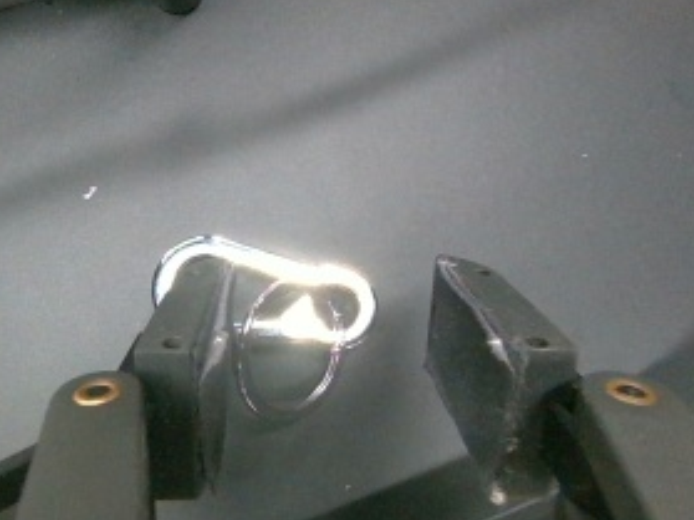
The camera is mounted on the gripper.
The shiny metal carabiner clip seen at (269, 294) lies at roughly 5 in from the camera.
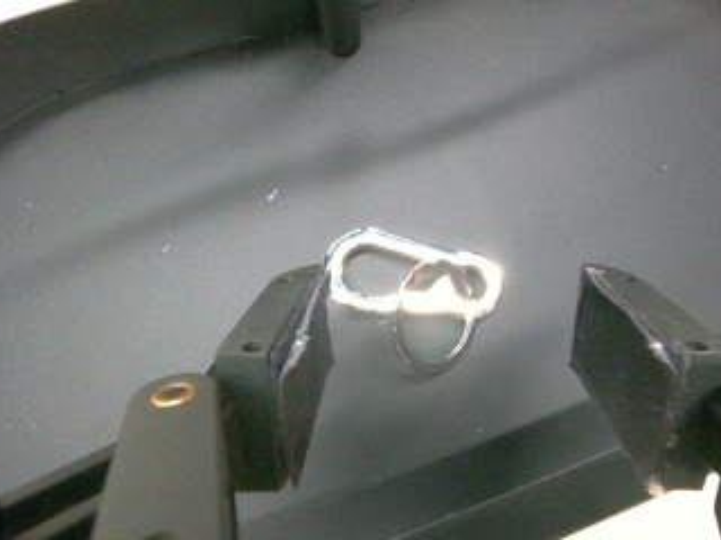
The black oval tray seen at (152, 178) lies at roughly 6 in from the camera.
